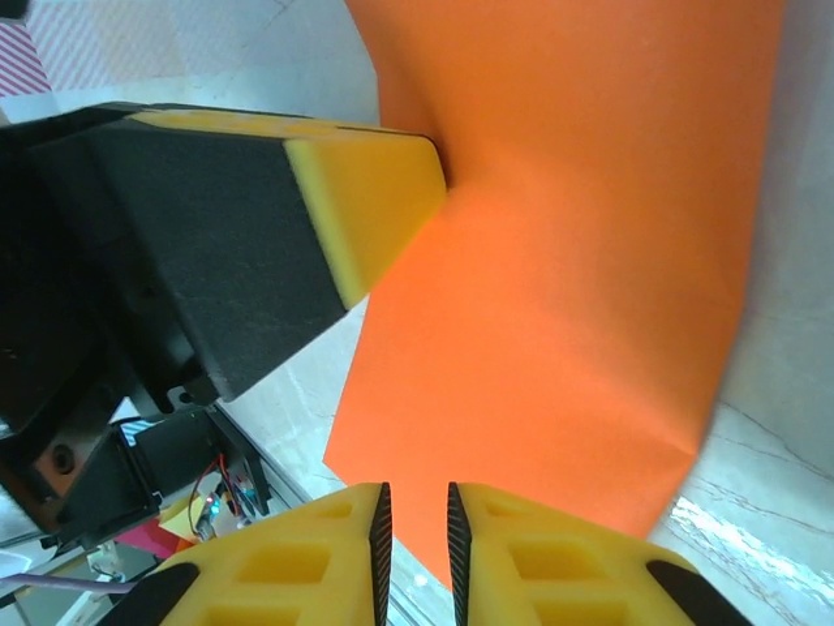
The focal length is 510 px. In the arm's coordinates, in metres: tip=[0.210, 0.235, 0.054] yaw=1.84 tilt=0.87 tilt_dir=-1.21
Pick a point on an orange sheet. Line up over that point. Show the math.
Orange sheet: pixel (545, 342)
Where the gripper would land: (571, 399)
Gap right in the image ≈ -0.008 m
Gap up in the image ≈ 0.012 m
Image right, in the arm's axes = (cos(yaw), sin(yaw)) = (cos(1.84), sin(1.84)) = (-0.266, 0.964)
Image up, in the arm's axes = (-sin(yaw), cos(yaw)) = (-0.964, -0.266)
Move = gap right × image right + gap up × image up = -0.008 × (-0.266, 0.964) + 0.012 × (-0.964, -0.266) = (-0.009, -0.011) m
New position = tip + move = (0.210, 0.235) + (-0.009, -0.011) = (0.201, 0.224) m
Distance to move = √((-0.009)² + (-0.011)²) = 0.014 m
Already lined up (within 0.02 m)? 0.014 < 0.02, so yes
